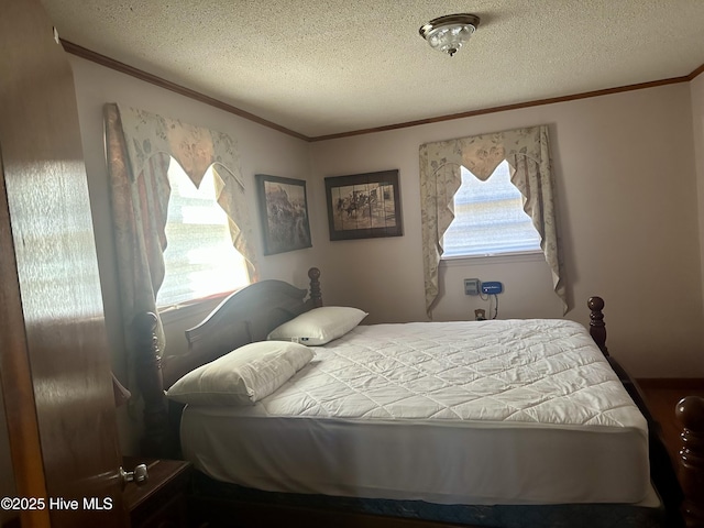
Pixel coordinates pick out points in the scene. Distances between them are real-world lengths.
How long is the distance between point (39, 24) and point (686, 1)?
8.16ft

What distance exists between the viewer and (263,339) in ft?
9.87

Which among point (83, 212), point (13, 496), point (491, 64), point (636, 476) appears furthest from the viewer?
point (491, 64)

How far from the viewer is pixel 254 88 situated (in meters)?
2.75

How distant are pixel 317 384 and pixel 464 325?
4.67 feet

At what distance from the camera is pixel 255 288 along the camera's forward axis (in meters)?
2.97

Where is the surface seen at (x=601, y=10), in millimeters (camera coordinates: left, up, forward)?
(-1114, 1134, 2064)

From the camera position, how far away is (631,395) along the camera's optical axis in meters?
2.22

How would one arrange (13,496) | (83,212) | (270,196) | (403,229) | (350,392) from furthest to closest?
(403,229), (270,196), (350,392), (83,212), (13,496)

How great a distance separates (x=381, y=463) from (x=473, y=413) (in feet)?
1.31

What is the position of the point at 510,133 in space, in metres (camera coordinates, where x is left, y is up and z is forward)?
(-1.27, 1.04, 3.69)

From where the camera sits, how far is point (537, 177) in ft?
11.9

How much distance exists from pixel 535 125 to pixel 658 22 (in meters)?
1.42

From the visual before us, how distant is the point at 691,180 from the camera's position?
3.40 meters

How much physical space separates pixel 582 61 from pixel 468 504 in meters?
2.52

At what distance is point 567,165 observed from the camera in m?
3.65

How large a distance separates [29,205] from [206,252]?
2070mm

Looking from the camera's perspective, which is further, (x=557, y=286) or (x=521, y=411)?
(x=557, y=286)

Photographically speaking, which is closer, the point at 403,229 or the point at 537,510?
the point at 537,510

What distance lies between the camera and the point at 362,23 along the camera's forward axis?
201 centimetres

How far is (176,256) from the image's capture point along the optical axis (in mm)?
2498

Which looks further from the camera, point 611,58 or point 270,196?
point 270,196

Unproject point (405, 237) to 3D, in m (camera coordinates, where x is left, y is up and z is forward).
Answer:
(-0.47, 0.24, 4.11)
